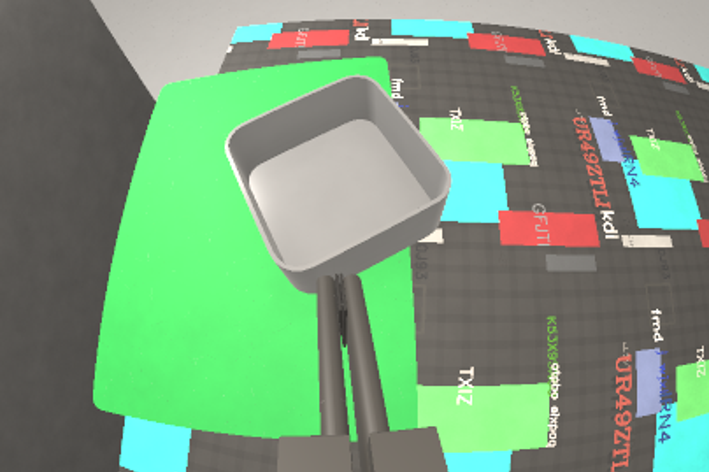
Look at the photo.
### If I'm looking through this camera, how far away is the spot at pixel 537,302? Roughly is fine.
355 millimetres

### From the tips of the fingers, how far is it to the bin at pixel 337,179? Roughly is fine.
288 millimetres

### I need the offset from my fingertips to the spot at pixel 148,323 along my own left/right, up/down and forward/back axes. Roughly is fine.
207 millimetres left, 182 millimetres down, 175 millimetres forward

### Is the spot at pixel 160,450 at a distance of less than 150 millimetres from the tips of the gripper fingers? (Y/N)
N

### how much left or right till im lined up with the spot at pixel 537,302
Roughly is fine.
229 millimetres right

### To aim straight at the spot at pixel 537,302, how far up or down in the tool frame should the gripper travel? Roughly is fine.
129 millimetres down

